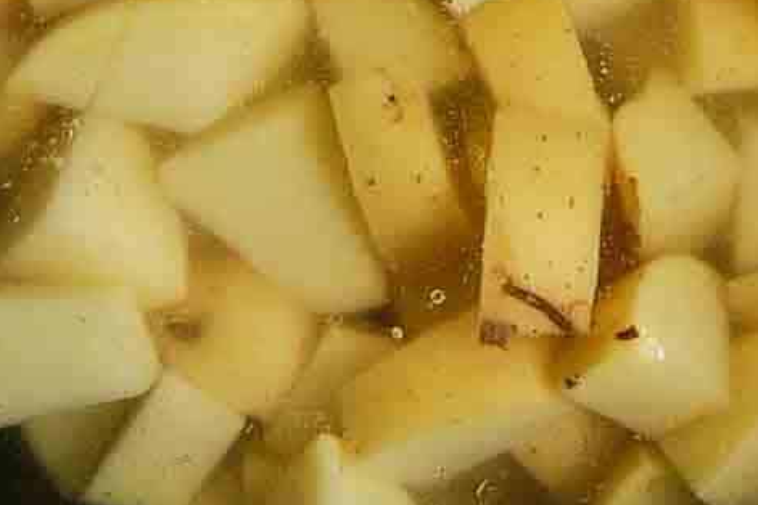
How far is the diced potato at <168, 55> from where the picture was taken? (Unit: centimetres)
It's 59.3 cm away.
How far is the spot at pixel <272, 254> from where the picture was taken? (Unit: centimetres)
It's 59.5 cm away.
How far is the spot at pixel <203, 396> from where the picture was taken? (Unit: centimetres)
It's 59.8 cm away.
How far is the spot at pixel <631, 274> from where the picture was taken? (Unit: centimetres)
It's 59.3 cm away.
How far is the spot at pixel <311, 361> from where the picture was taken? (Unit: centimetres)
It's 59.6 cm away.
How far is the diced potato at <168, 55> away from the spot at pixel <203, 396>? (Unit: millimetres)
Around 53 mm.
